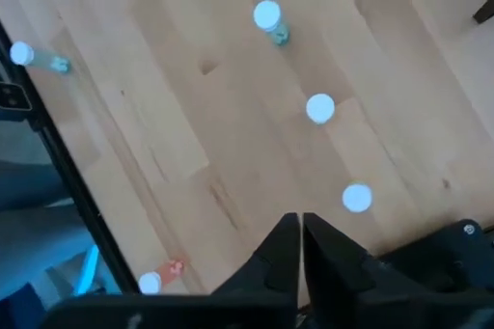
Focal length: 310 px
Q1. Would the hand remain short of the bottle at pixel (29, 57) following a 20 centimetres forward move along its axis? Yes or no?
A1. Yes.

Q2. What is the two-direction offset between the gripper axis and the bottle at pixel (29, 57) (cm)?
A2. Left: 30.3 centimetres, up: 5.5 centimetres.

